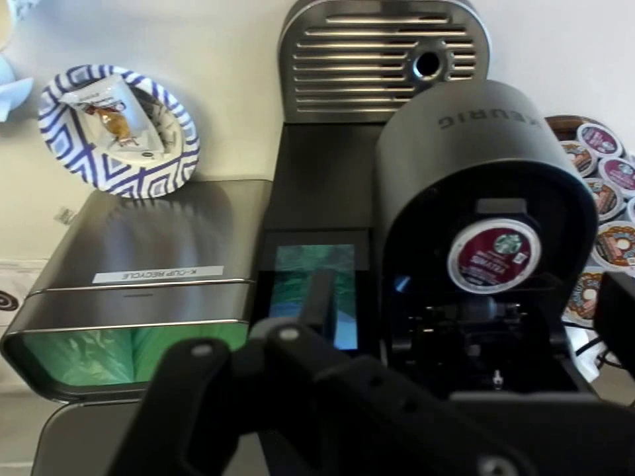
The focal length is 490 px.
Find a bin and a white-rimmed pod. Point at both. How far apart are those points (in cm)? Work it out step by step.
Bin: pixel (165, 245), depth ≈ 49.3 cm
White-rimmed pod: pixel (495, 256), depth ≈ 26.2 cm
Difference across the image ≈ 27.7 cm
Depth difference = 49.3 − 26.2 = 23.1 cm
Straight-line distance = √(difference across the image² + depth difference²) = √(27.7² + 23.1²) = 36.1 cm
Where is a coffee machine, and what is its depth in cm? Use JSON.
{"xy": [324, 172], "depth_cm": 42.6}
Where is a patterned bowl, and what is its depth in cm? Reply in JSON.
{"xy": [182, 122], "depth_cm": 48.5}
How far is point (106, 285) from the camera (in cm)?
45.2
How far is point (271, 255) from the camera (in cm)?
34.9
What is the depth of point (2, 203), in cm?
58.1
